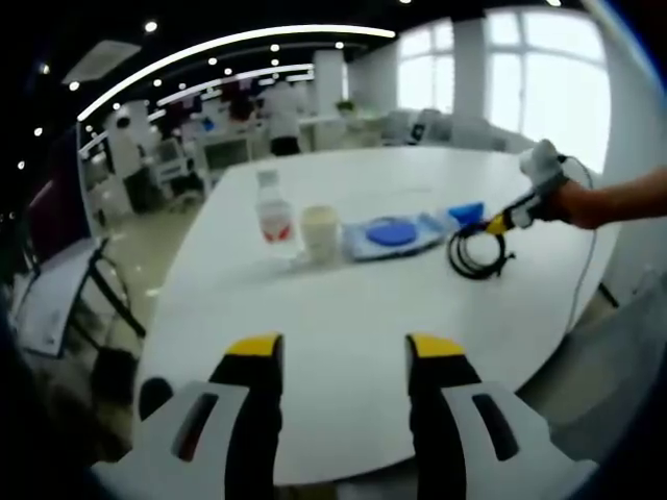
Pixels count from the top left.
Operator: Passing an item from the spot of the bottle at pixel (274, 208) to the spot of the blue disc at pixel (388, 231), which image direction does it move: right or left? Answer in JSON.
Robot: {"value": "right"}
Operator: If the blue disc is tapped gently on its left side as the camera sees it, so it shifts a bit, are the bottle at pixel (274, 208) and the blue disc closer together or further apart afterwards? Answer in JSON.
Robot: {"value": "further apart"}
